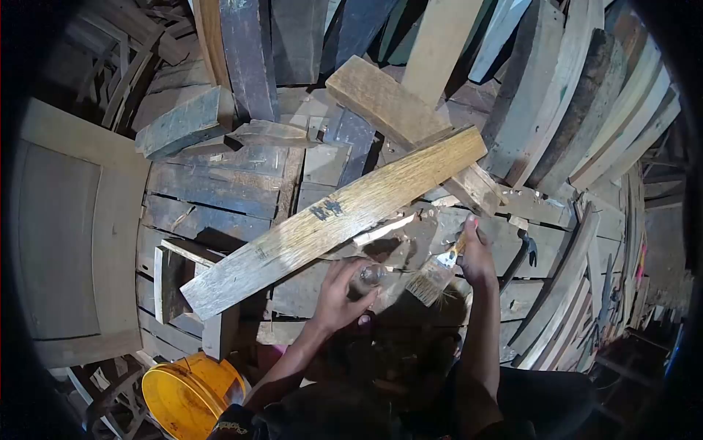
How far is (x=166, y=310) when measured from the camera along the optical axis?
38.6 cm

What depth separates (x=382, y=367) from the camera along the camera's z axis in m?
0.538

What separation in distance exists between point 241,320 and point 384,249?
433 millimetres

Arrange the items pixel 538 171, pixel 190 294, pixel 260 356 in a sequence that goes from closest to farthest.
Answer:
1. pixel 190 294
2. pixel 538 171
3. pixel 260 356

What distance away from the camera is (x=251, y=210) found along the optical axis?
0.533 meters

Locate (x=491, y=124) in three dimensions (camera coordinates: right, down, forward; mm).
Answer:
(339, -236, 459)

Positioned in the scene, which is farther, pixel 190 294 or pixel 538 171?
pixel 538 171

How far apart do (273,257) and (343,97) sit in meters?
0.362

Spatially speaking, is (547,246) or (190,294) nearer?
(190,294)

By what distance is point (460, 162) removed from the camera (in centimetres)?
43.7

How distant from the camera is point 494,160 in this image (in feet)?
1.530

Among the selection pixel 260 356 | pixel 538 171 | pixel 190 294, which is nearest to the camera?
pixel 190 294

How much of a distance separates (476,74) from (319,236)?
631 millimetres

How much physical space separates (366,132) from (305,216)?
250mm

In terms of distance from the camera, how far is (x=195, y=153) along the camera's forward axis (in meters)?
0.533

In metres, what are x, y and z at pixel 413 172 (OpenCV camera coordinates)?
(0.109, -0.086, 0.414)

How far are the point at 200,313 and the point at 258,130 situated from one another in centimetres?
42.0

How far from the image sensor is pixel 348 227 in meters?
0.399

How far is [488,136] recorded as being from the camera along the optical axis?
0.468 m

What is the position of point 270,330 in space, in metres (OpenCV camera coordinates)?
(-0.232, 0.301, 0.520)

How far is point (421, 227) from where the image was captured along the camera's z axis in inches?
21.98

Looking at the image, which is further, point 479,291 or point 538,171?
point 538,171

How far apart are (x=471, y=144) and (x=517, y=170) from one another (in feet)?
0.561
